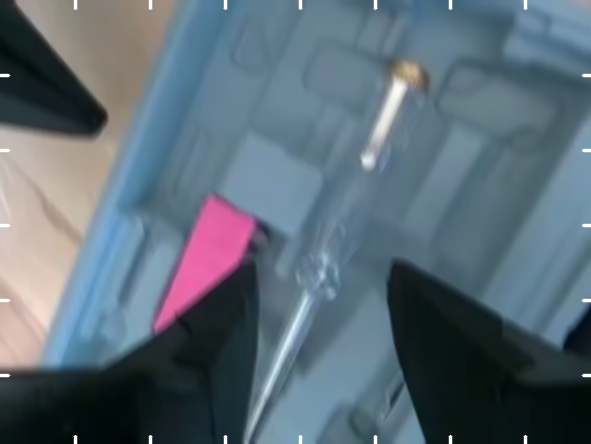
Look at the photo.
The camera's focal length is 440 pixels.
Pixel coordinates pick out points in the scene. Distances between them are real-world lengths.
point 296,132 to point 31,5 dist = 0.124 meters
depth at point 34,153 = 0.175 meters
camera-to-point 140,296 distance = 0.145 meters
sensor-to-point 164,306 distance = 0.140 meters
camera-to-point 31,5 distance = 0.169 meters
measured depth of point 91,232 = 0.144 meters
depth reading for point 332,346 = 0.141 meters
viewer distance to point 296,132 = 0.136 meters
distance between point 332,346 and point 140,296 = 0.065 meters
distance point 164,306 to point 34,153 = 0.092 meters
